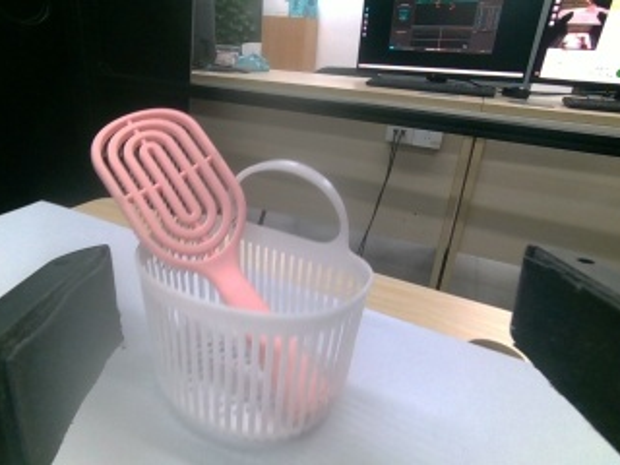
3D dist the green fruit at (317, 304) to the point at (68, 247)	not in view
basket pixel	(254, 357)
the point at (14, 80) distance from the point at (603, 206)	176.5cm
